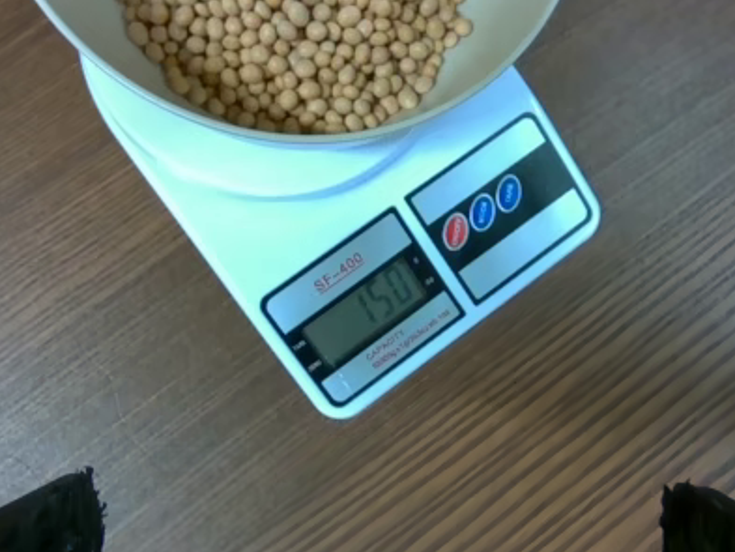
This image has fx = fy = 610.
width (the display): 2 cm
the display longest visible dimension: 5 cm
